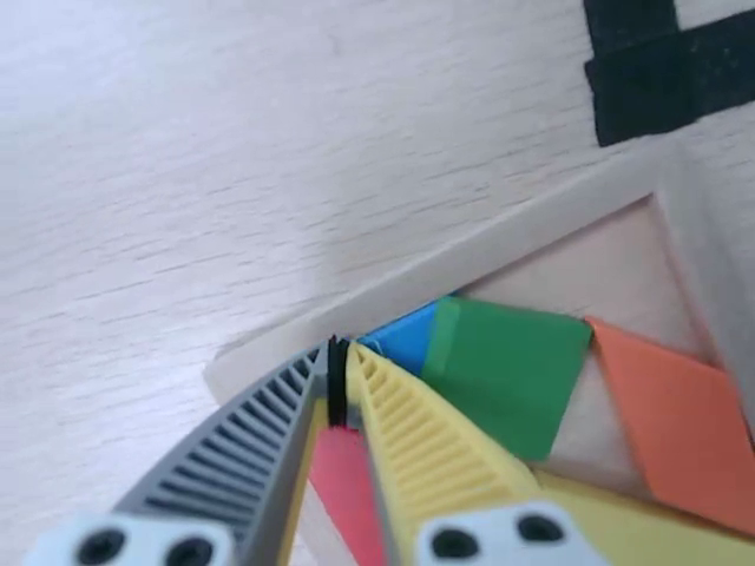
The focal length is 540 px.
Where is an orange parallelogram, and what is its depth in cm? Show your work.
Pixel: (671, 423)
Edge pixels: (627, 440), (739, 403)
Size in the image = √((739 − 627)² + (440 − 403)²) = 118 px
Physical size ≈ 2.7 cm
Distance = focal length × physical size / size in the image = 540 × 2.7 / 118 = 12.4 cm
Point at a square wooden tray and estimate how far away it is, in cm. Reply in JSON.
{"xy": [472, 254], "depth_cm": 12.6}
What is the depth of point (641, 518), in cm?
13.3
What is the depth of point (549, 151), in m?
0.122
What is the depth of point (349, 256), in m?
0.127
